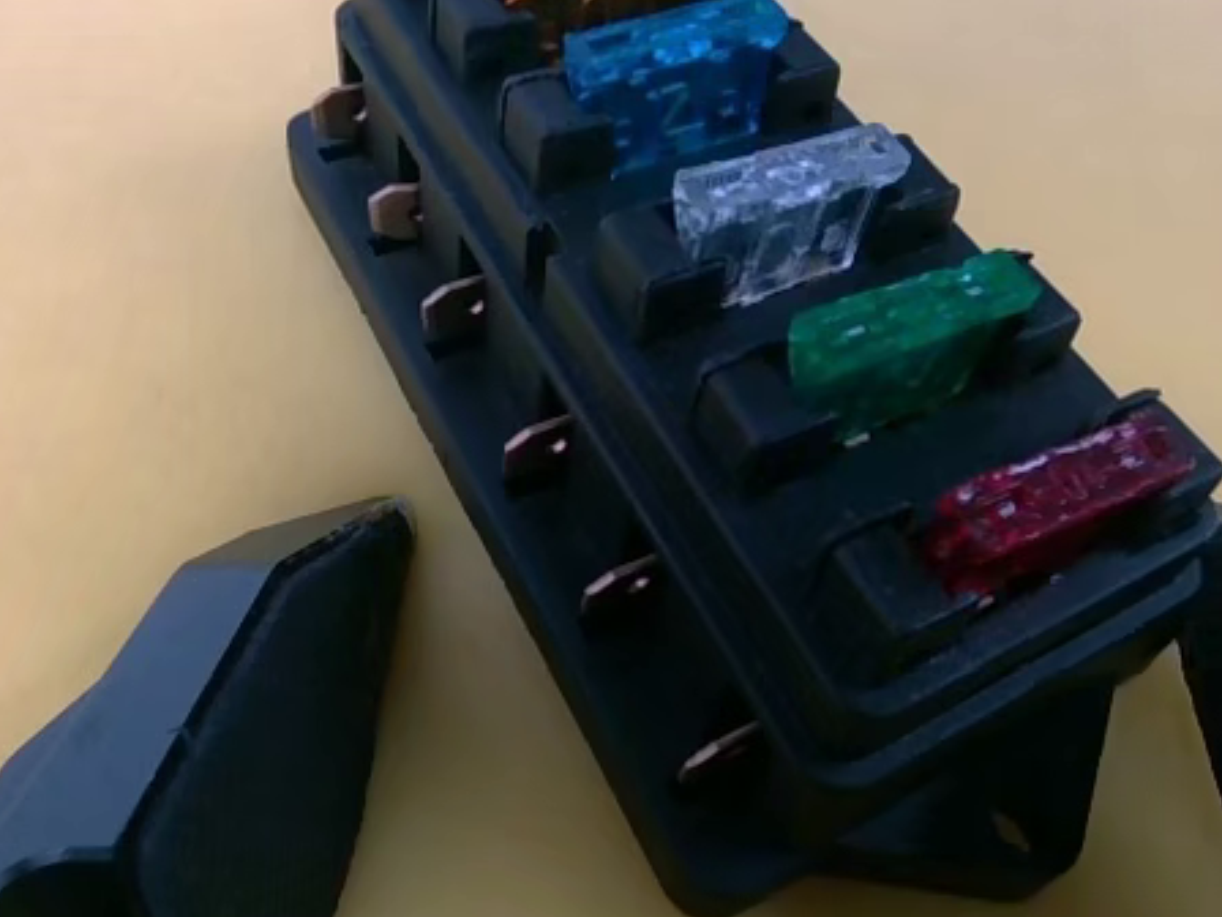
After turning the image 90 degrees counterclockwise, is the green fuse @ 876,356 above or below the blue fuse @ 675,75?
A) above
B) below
A) above
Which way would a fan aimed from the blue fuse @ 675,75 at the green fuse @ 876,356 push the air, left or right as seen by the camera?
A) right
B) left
A) right
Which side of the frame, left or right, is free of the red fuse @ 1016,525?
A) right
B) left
B) left
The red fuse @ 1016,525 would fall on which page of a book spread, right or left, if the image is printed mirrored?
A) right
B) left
B) left
